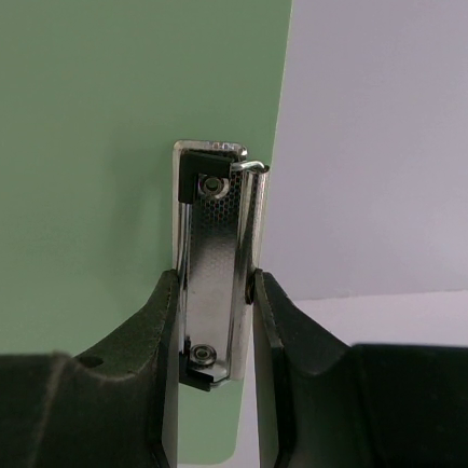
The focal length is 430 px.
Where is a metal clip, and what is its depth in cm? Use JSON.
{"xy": [220, 187], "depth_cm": 13.0}
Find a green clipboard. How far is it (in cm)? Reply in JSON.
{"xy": [40, 79], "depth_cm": 12.7}
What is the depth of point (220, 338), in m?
0.15
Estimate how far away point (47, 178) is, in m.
0.14
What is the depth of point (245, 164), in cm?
12.8
